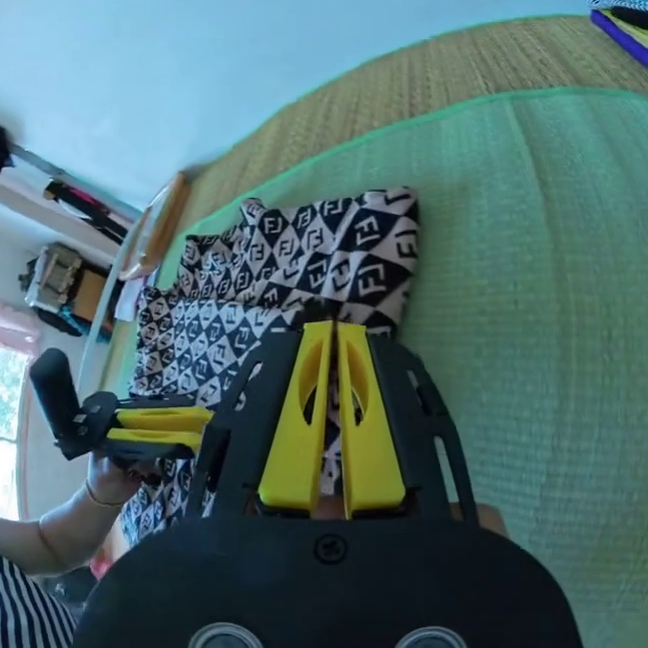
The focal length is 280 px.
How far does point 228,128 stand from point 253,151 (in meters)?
0.20

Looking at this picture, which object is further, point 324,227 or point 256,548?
point 324,227

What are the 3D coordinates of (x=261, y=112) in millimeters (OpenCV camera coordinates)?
(-182, -600, 664)

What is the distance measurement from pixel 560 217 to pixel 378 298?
0.580 feet

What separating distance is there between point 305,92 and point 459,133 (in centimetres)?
52.9

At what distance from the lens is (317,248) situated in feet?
1.14

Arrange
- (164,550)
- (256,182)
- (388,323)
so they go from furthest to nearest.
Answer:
(256,182) → (388,323) → (164,550)

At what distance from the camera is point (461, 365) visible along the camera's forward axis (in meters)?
0.20

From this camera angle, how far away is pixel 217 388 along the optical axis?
38.9cm

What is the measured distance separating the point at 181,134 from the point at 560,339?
1.10 meters

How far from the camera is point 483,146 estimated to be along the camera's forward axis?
242mm

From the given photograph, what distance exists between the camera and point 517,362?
0.17 m

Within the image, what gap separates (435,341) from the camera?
0.22 m

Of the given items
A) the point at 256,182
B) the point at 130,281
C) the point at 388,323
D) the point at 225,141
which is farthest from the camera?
the point at 130,281

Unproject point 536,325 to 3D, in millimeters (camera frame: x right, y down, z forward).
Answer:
(156, 0, 172)

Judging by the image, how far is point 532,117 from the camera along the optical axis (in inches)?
8.29

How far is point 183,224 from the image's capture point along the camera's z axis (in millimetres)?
838

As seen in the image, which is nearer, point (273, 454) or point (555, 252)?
point (273, 454)

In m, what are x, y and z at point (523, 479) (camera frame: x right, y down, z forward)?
(0.135, 0.104, 0.144)

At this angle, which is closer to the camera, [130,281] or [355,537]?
[355,537]

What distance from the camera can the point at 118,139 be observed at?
780 millimetres

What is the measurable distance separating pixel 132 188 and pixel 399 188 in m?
1.39

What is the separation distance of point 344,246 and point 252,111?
68.2 cm
